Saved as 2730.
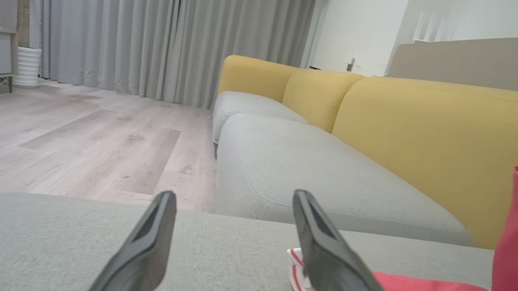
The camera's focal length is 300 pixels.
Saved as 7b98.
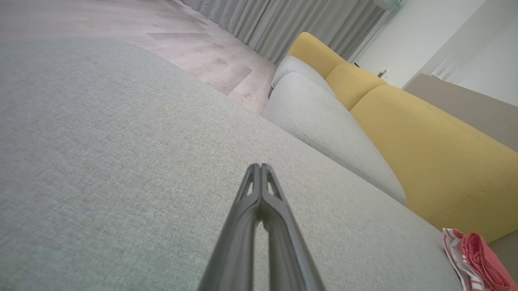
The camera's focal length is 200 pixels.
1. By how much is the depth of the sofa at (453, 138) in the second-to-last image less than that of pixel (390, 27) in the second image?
157 cm
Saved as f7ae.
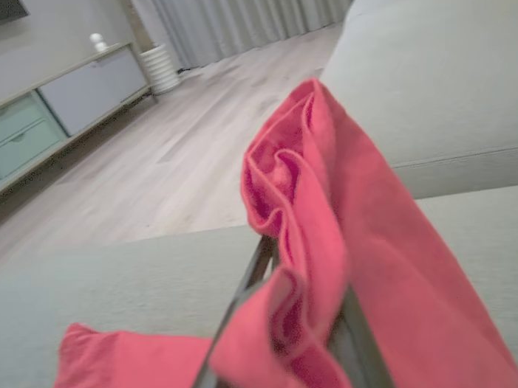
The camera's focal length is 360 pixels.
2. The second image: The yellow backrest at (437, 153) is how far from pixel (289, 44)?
312 cm
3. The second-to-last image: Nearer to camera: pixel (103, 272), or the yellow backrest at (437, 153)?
Pixel (103, 272)
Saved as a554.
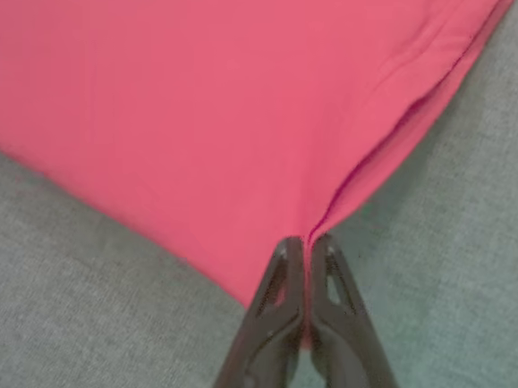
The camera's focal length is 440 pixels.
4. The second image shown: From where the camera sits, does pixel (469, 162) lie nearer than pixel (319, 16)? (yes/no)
Yes
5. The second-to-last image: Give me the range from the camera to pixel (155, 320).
30 cm
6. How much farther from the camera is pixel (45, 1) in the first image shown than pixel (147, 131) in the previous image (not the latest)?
73 cm
